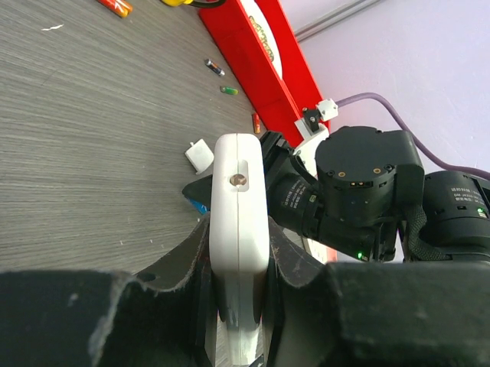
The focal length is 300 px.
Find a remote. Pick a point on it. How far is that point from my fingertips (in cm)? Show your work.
Where the fingertips would meet: at (238, 221), depth ≈ 14.9 cm
Remote: at (239, 199), depth ≈ 9.6 cm
Forward = object depth − fingertip depth = 9.6 − 14.9 = -5.3 cm
Right of the fingertips ≈ 0.1 cm
Down from the fingertips ≈ -1.3 cm
Total distance = √(forward² + right² + down²) = √((-5.3)² + 0.1² + (-1.3)²) = 5.5 cm
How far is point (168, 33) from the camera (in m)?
0.42
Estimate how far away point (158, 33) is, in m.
0.40
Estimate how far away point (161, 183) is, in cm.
33.1
